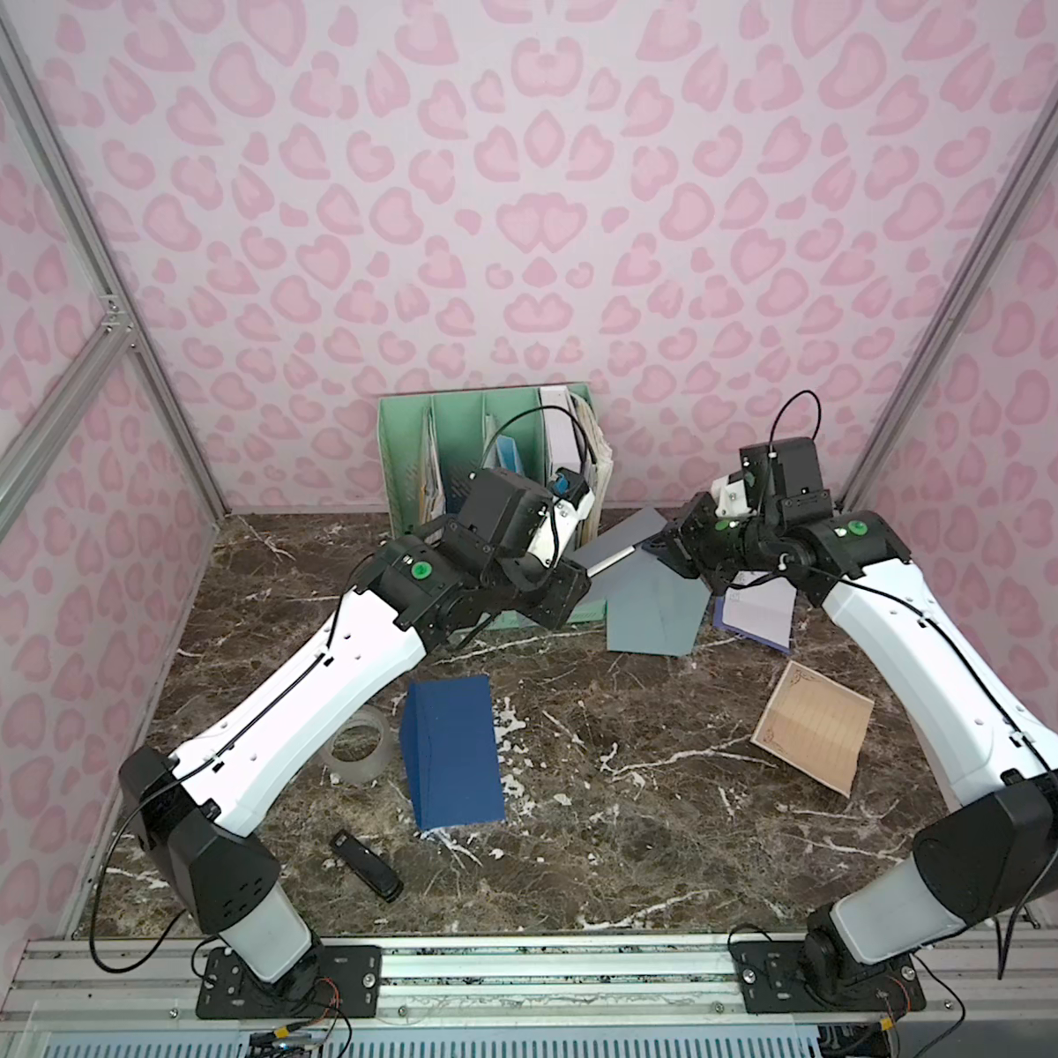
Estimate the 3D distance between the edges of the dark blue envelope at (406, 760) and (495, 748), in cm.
12.7
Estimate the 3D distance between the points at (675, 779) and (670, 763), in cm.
2.3
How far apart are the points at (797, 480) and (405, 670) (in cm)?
38.5
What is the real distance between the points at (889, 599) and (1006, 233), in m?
0.683
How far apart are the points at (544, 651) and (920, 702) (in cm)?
60.5
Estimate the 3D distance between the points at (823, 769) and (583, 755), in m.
0.323
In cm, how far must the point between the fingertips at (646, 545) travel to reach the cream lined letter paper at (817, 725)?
41.5
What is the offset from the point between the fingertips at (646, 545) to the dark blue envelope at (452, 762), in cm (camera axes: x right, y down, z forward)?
-24.3, 29.9, 12.7
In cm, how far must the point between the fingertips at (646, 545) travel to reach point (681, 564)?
8.4
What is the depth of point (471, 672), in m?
1.015
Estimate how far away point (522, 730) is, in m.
0.952
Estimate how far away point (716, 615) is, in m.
1.062
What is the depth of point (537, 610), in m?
0.645
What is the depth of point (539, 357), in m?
1.046
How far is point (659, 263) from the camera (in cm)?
93.6
